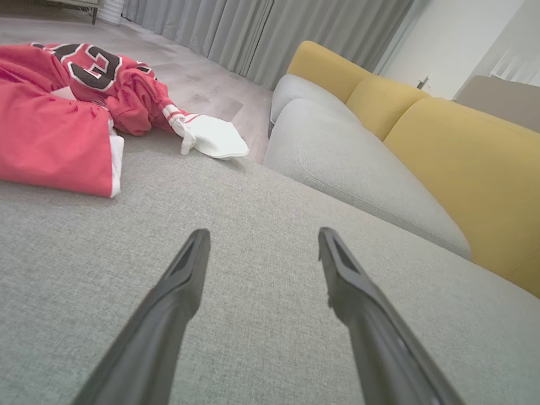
* **point (261, 120) depth (from camera):** 215.3 cm
* **nearer the camera, point (340, 187) or point (296, 202):** point (296, 202)
* **distance from camera to point (73, 72):** 28.0 cm
* **point (89, 129) depth value:** 22.4 cm
* **range to point (394, 39):** 324.4 cm
* **point (215, 323) observed depth:** 17.7 cm
* **d(point (73, 72), point (296, 202)):** 28.9 cm
